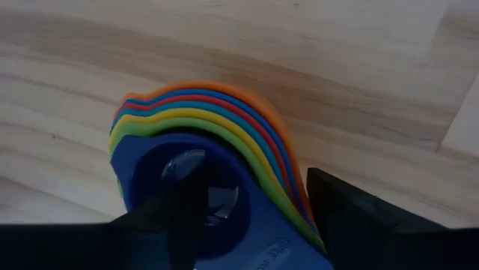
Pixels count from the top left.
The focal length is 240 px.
To bring the jaws onto the nested measuring cups at pixel (218,172) vertically in the wrist view, the gripper should travel 0.4in up.
The left/right displacement of the nested measuring cups at pixel (218,172) relative to the tool tip is 0.8in to the left.
From the lens, the nested measuring cups at pixel (218,172) is about 3.7in away.
